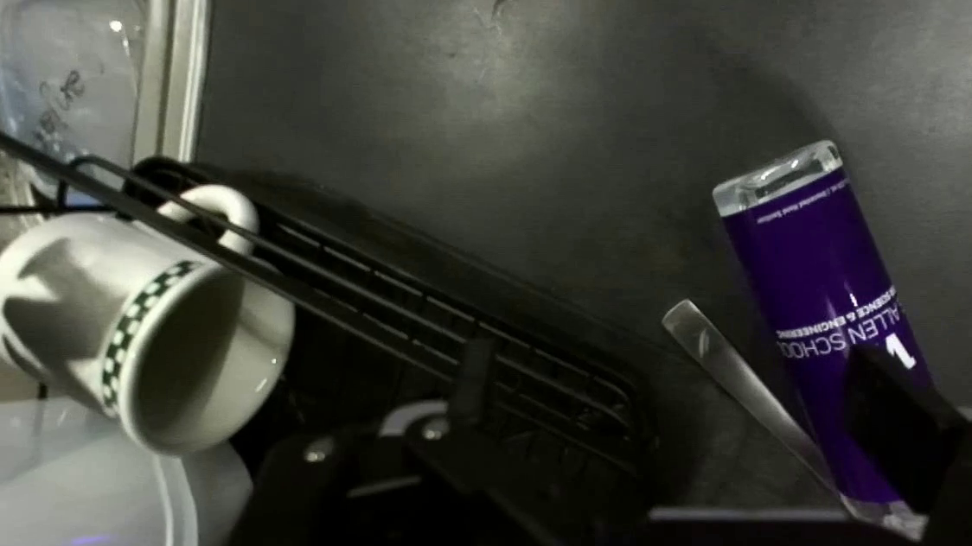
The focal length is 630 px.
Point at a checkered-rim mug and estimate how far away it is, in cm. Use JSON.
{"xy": [143, 331], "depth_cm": 22.5}
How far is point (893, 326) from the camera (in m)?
0.225
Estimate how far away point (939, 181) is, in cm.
25.2
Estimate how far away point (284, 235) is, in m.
0.288
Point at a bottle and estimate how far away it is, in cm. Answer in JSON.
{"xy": [789, 210], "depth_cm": 22.1}
